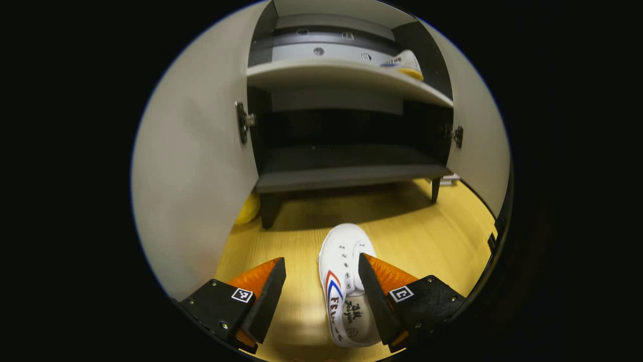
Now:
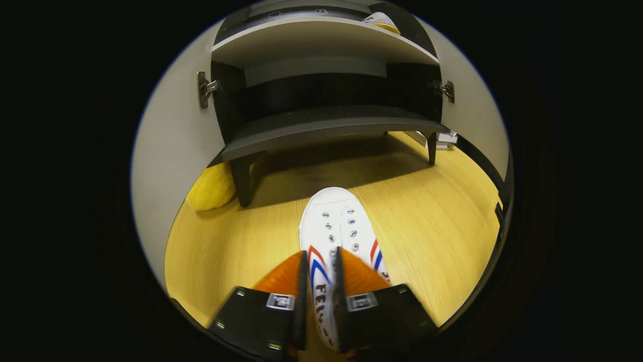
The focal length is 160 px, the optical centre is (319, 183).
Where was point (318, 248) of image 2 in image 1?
[335, 272]
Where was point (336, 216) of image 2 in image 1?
[350, 249]
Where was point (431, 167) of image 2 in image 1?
[432, 205]
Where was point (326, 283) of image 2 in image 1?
[339, 296]
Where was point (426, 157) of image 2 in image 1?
[429, 195]
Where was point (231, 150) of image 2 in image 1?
[265, 185]
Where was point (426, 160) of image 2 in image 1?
[429, 198]
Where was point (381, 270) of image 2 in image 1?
hidden
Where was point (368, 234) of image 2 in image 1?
hidden
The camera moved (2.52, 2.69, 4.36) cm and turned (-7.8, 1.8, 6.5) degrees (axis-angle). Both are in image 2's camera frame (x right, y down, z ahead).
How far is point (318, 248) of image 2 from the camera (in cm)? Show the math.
In image 1: (335, 272)
Lens distortion: too large to triangulate
Depth ~ 13.6 cm
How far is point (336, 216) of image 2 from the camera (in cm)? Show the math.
In image 1: (350, 249)
Lens distortion: too large to triangulate
Depth ~ 16.8 cm
